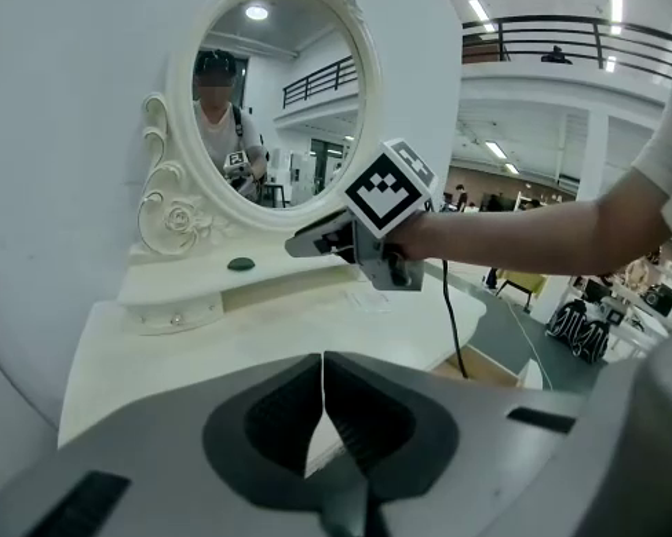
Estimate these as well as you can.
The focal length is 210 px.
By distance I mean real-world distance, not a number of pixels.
spatial distance pixel <331, 260> to pixel <482, 218>:
363 mm.
pixel <488, 277> camera distance:
2975 mm.
proximity winner pixel <255, 218> vs pixel <314, 247>:
Pixel <314, 247>.
depth of pixel <331, 260>:
513 mm.
farther from viewpoint pixel <148, 262> vs pixel <482, 218>:
Pixel <148, 262>.
pixel <230, 307> range from camera:
422 mm.
